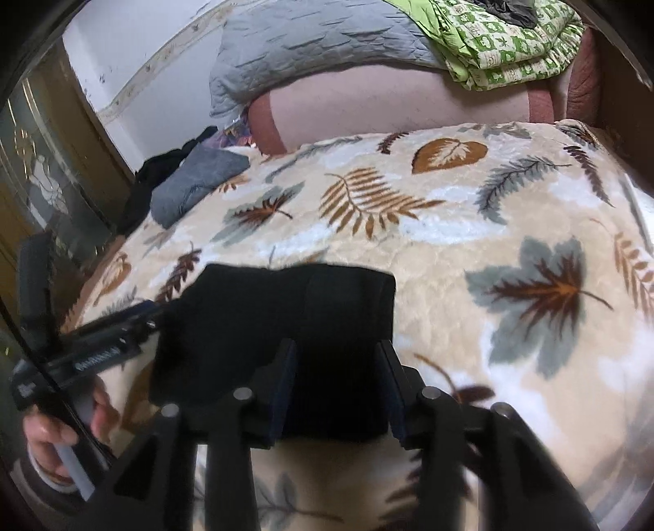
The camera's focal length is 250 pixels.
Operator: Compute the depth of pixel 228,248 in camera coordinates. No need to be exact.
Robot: 33 cm
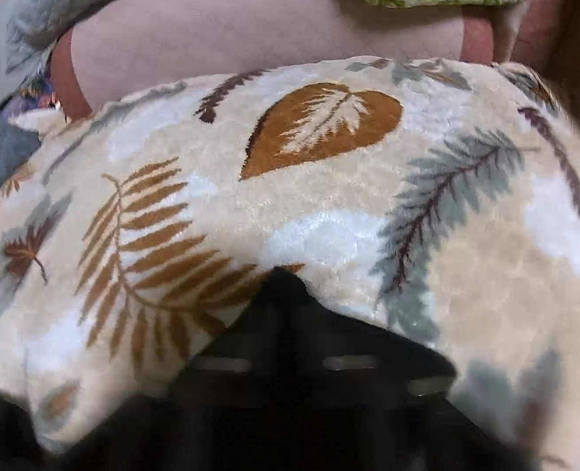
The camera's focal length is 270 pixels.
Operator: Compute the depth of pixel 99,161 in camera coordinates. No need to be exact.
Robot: 21 cm
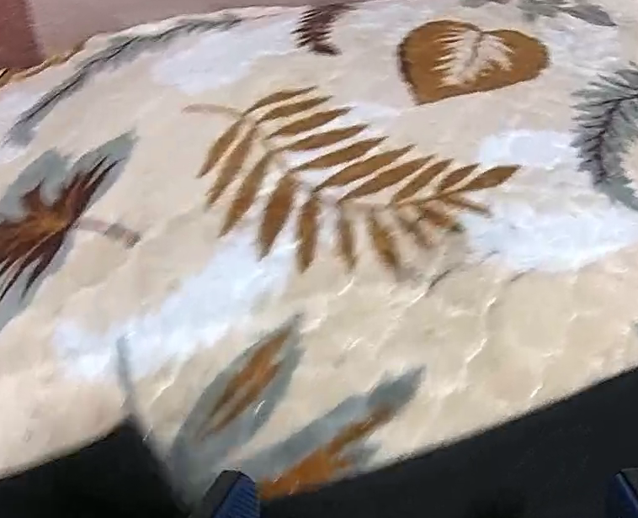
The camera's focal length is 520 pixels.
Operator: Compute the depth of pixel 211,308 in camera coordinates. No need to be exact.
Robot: 21 cm
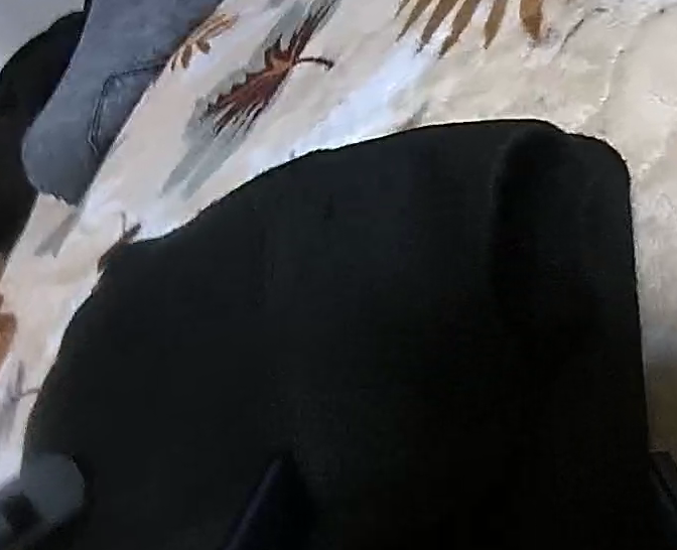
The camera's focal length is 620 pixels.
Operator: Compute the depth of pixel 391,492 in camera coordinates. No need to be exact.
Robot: 10 cm
